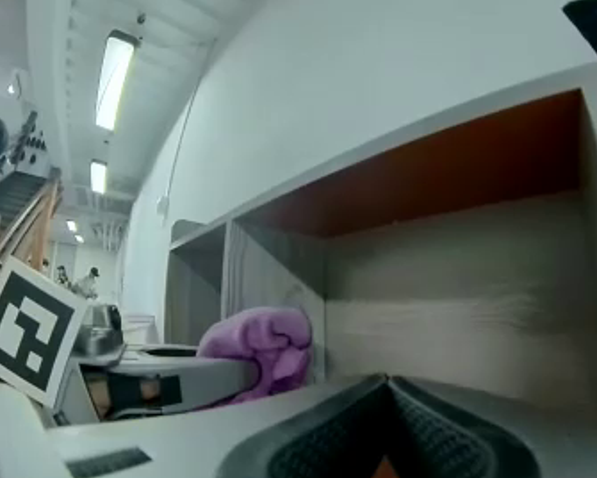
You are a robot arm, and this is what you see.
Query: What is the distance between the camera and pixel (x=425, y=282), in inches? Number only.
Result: 9.5
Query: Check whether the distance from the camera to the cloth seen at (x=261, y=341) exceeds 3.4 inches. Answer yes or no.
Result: Yes
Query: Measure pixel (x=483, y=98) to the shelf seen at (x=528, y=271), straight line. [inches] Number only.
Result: 6.1
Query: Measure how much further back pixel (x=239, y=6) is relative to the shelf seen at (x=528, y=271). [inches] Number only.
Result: 56.9
